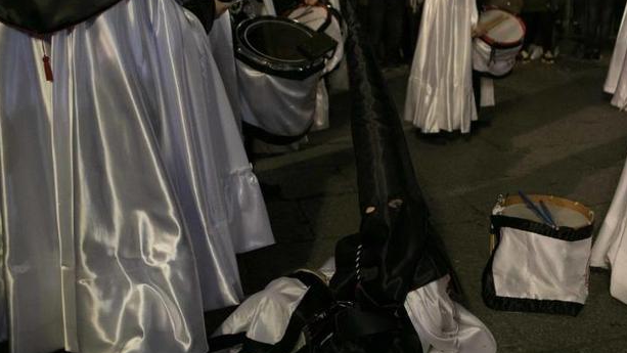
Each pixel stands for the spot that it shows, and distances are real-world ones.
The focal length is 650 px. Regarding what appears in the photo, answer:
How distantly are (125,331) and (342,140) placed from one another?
154 inches

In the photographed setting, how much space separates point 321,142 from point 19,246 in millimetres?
3862

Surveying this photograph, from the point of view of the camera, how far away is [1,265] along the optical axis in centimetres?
303

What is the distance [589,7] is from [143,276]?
9.29 m

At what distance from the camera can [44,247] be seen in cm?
293

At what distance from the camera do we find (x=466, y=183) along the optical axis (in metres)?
5.23

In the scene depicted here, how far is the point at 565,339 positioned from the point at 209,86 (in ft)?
7.04

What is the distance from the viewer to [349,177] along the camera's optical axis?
546cm

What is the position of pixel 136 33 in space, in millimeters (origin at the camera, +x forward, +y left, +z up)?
(2771, 734, 597)

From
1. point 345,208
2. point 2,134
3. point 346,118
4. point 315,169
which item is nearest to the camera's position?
point 2,134

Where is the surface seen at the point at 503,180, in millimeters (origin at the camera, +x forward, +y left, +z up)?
(5278, -1565, -34)

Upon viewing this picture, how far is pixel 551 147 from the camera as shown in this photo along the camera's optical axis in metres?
6.07

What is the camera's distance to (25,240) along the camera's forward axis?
2880 millimetres

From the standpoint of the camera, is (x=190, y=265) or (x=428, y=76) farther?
(x=428, y=76)

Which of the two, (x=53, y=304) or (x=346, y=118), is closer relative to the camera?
(x=53, y=304)

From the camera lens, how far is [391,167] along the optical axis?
2.68 metres

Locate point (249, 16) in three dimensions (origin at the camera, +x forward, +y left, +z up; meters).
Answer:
(4.27, 0.42, 1.04)

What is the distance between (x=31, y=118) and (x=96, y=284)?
74cm

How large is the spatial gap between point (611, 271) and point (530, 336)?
74cm

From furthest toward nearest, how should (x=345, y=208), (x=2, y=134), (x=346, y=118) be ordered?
(x=346, y=118)
(x=345, y=208)
(x=2, y=134)

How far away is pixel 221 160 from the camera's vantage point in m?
3.37

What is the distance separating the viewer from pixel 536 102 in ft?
25.3

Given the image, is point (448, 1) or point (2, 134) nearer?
point (2, 134)
